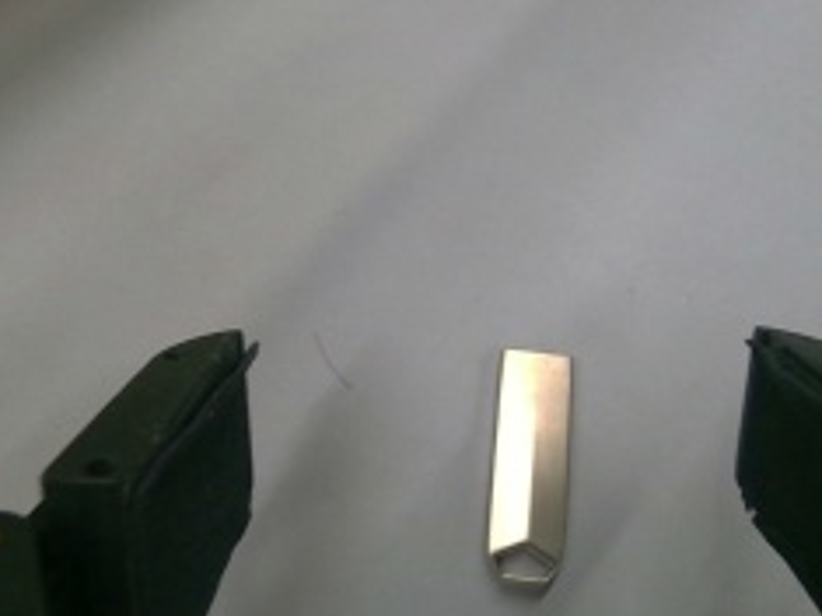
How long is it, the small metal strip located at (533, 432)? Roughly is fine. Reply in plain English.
That's around 4 centimetres.
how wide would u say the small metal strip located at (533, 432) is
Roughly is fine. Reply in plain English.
The small metal strip located at (533, 432): about 1 centimetre.
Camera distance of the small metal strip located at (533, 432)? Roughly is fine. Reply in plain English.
About 12 centimetres from the camera.
